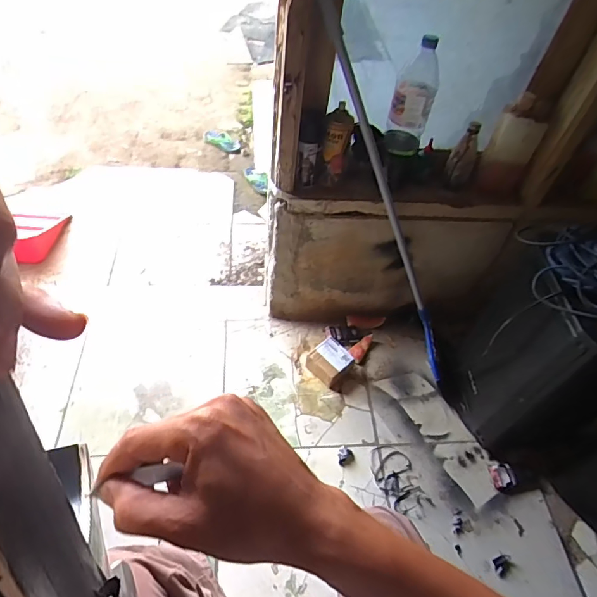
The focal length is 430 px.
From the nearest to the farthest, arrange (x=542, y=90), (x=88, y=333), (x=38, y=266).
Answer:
(x=542, y=90) < (x=88, y=333) < (x=38, y=266)

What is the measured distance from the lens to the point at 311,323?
4.422 ft

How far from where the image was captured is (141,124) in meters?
2.040

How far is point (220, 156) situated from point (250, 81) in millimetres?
813

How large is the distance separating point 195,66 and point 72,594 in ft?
8.843

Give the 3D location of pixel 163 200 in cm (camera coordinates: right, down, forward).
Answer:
(-53.1, -38.4, 169.9)

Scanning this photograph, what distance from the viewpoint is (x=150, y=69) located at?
235.6 centimetres

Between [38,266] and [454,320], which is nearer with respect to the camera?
[454,320]

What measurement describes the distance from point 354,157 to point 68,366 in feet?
3.026

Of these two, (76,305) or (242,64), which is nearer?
(76,305)

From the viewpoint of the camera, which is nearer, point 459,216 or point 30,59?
point 459,216

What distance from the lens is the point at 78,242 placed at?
151.5cm

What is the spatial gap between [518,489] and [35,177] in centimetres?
199.2

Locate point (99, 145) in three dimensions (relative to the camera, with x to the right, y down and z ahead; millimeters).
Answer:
(-883, -678, 1922)

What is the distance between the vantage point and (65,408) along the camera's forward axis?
111.5cm

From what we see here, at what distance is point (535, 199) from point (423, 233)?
0.260m

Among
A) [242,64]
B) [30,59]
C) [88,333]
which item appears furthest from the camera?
[242,64]

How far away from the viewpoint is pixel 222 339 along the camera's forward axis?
127.5cm

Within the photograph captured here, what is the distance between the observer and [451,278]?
119.3 centimetres

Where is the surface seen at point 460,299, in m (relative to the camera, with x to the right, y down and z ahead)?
(0.456, 0.004, 1.217)

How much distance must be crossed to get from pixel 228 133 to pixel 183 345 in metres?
1.168

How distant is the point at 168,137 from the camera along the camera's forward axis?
2.011 m

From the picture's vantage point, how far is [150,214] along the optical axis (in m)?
1.639
